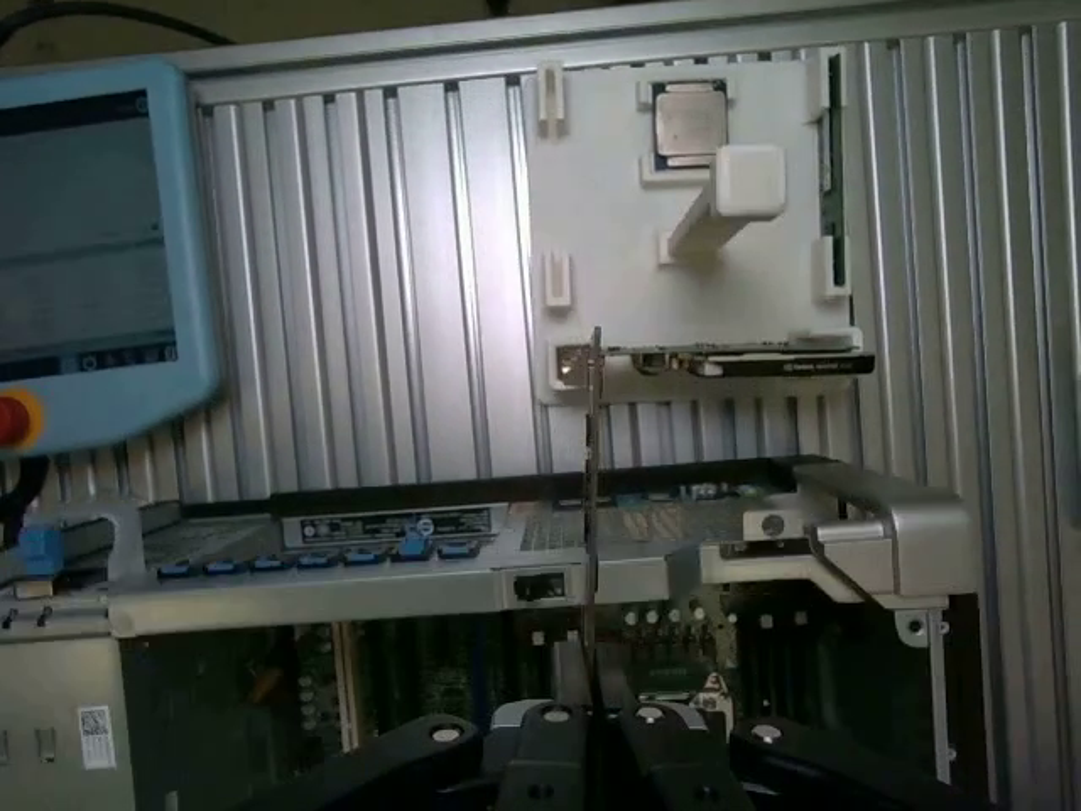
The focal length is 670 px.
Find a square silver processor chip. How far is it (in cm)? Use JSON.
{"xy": [688, 108], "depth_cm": 39.4}
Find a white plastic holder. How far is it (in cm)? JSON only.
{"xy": [740, 195], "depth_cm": 26.9}
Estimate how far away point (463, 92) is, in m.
0.420
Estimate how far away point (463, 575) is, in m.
0.261
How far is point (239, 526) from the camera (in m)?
0.396
